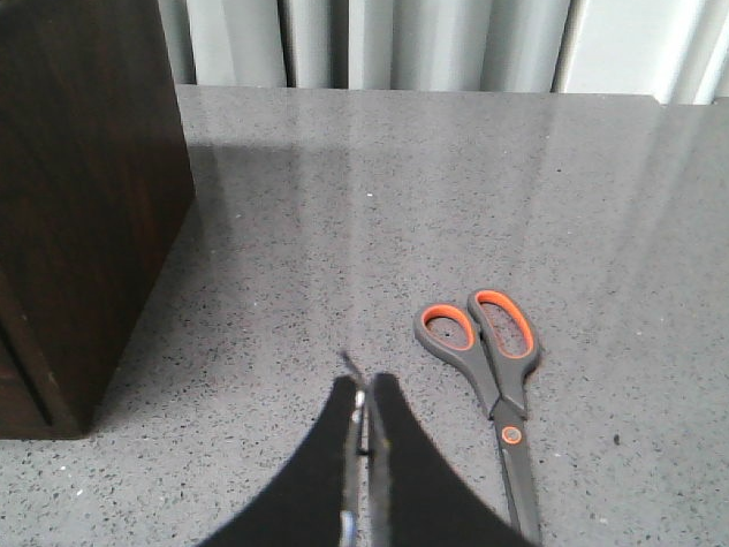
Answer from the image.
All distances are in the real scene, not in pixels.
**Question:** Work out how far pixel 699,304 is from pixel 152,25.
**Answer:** 42.9 cm

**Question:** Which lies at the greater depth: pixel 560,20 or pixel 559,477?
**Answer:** Pixel 560,20

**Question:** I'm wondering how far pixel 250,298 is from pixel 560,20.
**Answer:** 49.8 cm

